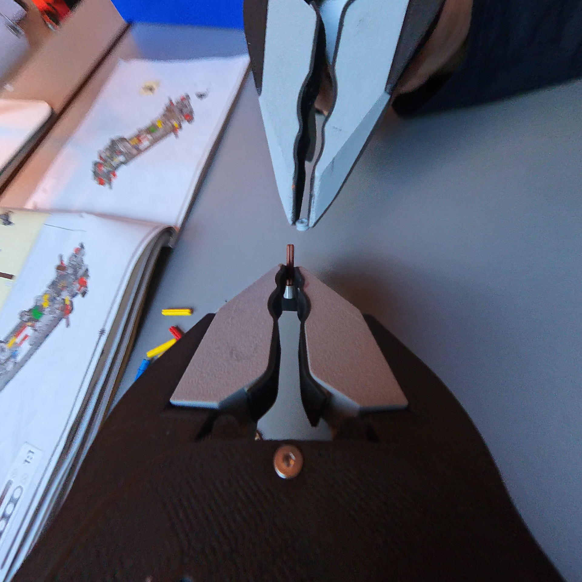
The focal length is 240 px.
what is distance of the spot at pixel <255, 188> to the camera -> Its depth is about 22.6 centimeters.
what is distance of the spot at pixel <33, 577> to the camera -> Its depth is about 3.9 centimeters.
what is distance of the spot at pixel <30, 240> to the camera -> Its depth is about 21.7 centimeters.
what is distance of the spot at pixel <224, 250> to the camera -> Its depth is about 20.6 centimeters.
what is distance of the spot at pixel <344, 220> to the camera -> Its depth is about 19.9 centimeters.
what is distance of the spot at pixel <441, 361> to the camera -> Its depth is about 15.1 centimeters.
